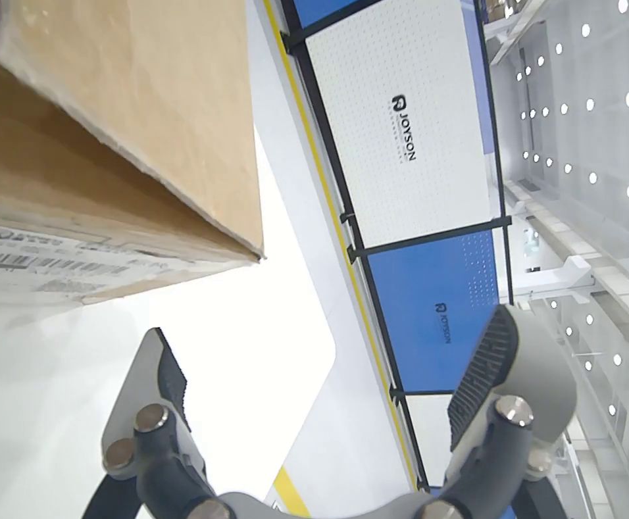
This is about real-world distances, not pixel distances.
Query: Compute the norm of the vector from pixel 315,236 to pixel 378,446.
Result: 5.6 ft.
Query: What is the distance between the camera and pixel 314,176?
Result: 7.3 ft.
Query: depth of pixel 447,175
Result: 7.2 ft.
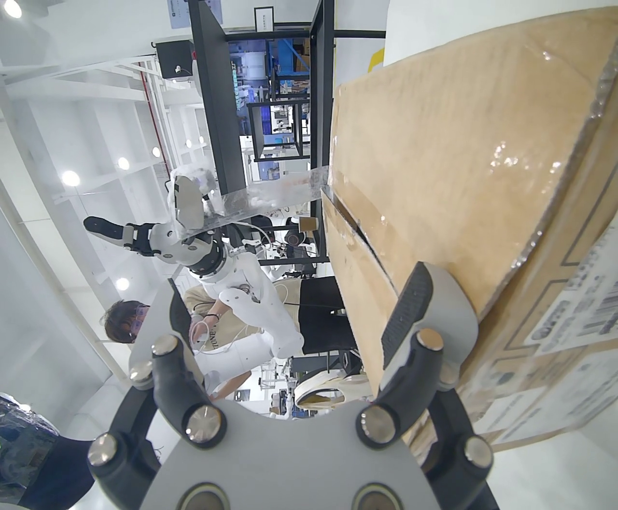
Query: Compute the norm of the vector from pixel 493,324 to the box at 458,168.
Result: 0.2 ft.
Query: What is the distance between the camera and pixel 316,291?
Result: 3.1 ft.
Query: depth of the box at 458,168
Result: 0.3 ft.
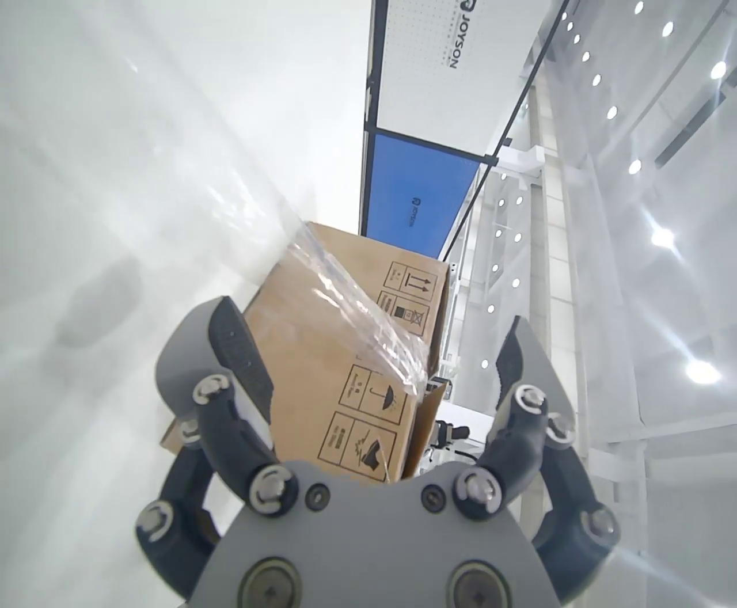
Query: Compute the norm of the vector from the box at 323,356 to pixel 338,509.
Result: 0.6 ft.
Query: What is the distance between the camera and the box at 323,356?
Result: 0.7 ft.
Query: depth of pixel 669,376
Result: 14.2 ft.
